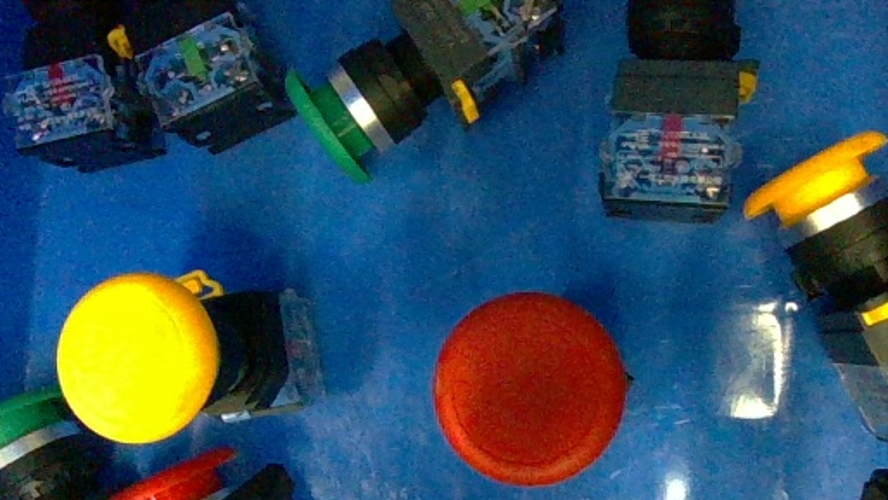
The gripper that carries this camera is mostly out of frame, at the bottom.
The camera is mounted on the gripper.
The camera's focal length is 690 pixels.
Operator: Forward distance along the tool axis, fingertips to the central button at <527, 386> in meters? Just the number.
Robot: 0.035
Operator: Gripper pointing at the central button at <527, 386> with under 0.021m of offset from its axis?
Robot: yes
